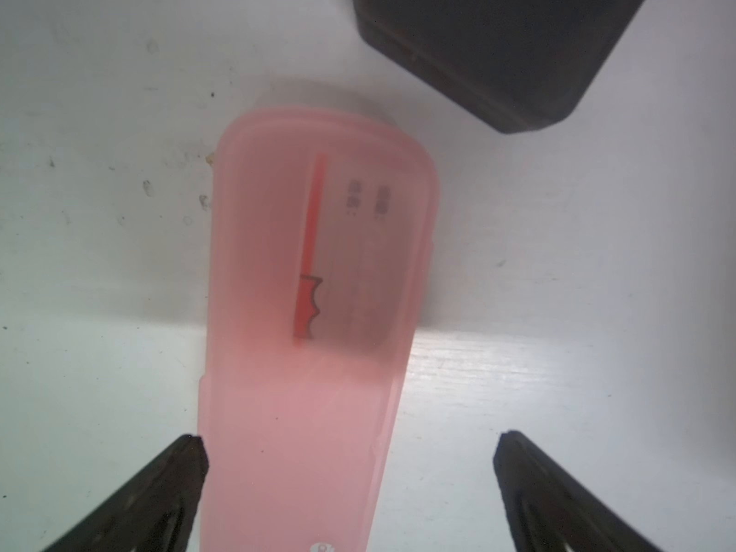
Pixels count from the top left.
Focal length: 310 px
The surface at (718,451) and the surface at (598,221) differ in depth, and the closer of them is the surface at (598,221).
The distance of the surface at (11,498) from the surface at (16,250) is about 12.7 cm.
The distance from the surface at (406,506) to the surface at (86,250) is 17.6 cm.
